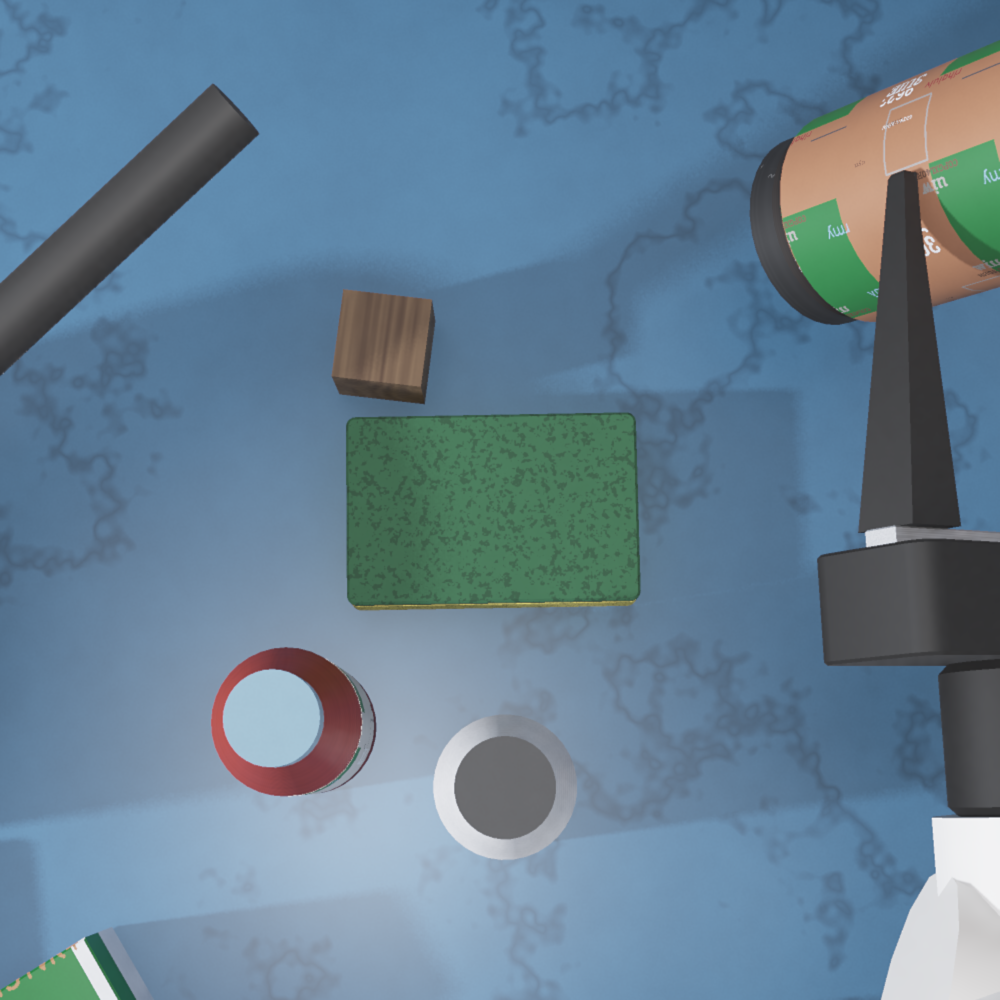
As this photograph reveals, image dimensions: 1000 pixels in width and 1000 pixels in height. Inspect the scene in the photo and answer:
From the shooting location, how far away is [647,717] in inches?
27.38

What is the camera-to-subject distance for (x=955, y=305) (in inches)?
28.26

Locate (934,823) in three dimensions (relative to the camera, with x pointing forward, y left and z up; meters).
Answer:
(0.572, -0.133, -0.099)

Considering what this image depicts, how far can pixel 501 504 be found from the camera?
0.681 metres

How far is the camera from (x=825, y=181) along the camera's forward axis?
60.9cm

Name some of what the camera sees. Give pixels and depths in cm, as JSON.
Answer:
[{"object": "block", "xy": [383, 346], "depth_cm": 68.3}, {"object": "bottle", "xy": [292, 723], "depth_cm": 57.9}]

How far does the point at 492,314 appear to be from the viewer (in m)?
0.718

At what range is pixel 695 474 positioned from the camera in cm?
70.9

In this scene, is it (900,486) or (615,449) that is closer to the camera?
(900,486)

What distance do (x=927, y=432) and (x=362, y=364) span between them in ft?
0.721

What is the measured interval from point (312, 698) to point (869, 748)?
0.747ft

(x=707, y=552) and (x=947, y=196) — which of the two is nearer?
(x=947, y=196)

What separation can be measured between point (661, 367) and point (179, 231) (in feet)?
0.633

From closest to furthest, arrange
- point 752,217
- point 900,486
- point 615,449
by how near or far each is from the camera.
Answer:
point 900,486, point 752,217, point 615,449

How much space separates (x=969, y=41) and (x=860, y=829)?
0.308 m

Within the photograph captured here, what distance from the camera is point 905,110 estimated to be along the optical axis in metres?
0.587

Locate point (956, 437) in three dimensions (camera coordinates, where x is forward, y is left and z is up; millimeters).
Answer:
(710, -173, 24)

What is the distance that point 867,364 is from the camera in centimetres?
71.5
